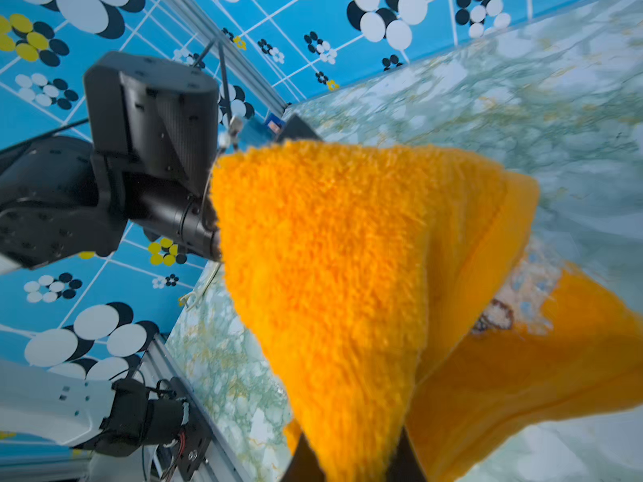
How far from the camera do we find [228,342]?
527mm

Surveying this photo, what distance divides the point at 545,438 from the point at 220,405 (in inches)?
17.58

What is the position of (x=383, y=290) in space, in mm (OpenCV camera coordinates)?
(13, 9, 55)

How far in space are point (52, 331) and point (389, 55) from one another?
90.8 cm

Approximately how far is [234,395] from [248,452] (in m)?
0.087

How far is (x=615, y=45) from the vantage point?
28.7 centimetres

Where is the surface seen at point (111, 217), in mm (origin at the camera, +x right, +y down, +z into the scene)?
(-153, -17, 209)

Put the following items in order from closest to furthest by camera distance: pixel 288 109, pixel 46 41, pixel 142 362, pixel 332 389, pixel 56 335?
pixel 332 389, pixel 46 41, pixel 56 335, pixel 142 362, pixel 288 109

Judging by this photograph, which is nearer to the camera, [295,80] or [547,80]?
[547,80]

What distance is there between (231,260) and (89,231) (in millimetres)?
206

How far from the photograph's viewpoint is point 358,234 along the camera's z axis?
0.184 feet

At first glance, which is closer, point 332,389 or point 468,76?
point 332,389

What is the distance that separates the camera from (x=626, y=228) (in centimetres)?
22.2

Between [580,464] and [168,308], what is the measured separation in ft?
2.690

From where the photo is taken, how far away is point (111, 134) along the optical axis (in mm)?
177

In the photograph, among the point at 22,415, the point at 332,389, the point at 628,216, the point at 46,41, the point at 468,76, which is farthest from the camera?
the point at 46,41

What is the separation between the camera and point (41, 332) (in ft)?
2.006

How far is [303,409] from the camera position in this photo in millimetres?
59

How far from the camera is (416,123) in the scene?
17.43 inches

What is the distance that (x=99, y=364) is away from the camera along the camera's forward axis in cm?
68.5

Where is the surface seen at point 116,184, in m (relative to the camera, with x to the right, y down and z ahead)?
(-0.146, -0.038, 0.203)

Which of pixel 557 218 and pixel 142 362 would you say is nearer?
pixel 557 218

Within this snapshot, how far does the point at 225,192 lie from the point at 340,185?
26mm
